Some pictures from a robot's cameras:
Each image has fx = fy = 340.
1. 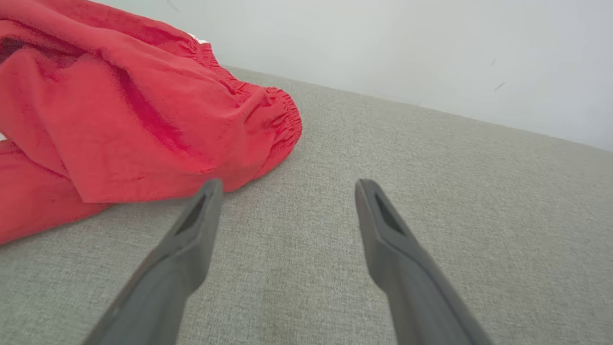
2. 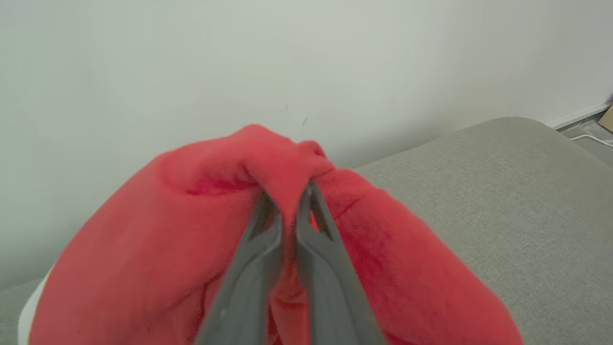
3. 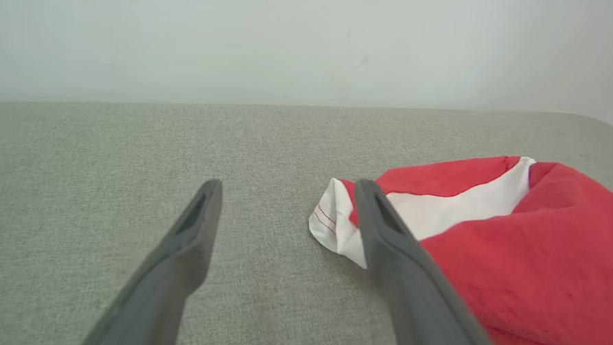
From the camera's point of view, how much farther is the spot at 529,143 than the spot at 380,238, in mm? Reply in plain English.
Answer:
Approximately 313 millimetres.
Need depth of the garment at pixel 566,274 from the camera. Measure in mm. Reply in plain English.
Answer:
The depth is 161 millimetres.
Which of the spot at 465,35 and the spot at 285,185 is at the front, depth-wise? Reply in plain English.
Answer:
The spot at 285,185 is closest.
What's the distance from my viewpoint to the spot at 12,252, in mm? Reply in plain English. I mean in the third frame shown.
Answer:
169 millimetres.
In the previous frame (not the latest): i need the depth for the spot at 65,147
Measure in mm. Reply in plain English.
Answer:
Its depth is about 344 millimetres.
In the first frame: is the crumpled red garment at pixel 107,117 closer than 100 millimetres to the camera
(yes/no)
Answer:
no
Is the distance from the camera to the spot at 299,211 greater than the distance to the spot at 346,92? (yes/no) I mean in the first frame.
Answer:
no
